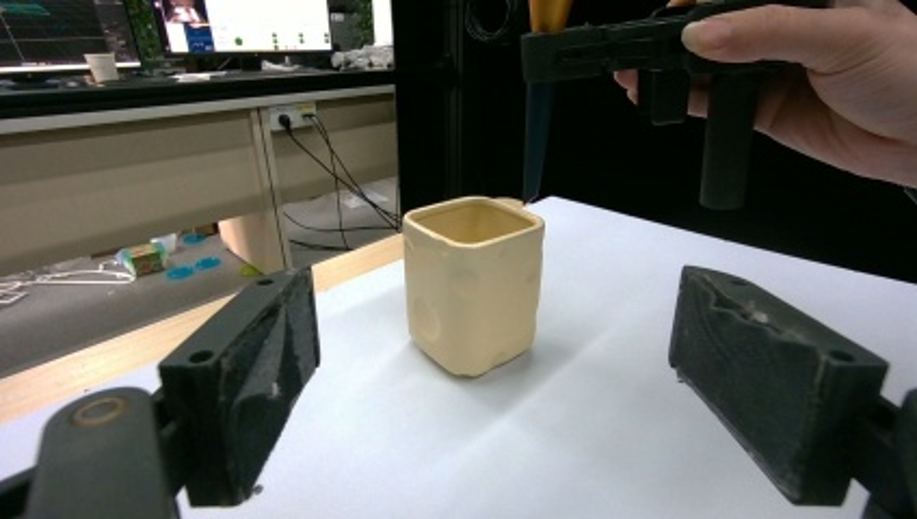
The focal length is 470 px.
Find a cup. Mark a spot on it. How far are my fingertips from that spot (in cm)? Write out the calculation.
Where the fingertips would meet: at (498, 290), depth ≈ 11.4 cm
Cup: at (485, 327), depth ≈ 32.3 cm
Forward = object depth − fingertip depth = 32.3 − 11.4 = 20.9 cm
Right of the fingertips ≈ 0.9 cm
Down from the fingertips ≈ 3.9 cm
Total distance = √(forward² + right² + down²) = √(20.9² + 0.9² + 3.9²) = 21.3 cm
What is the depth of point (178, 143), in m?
1.38
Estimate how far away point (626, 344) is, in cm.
38.9
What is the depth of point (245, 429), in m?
0.07
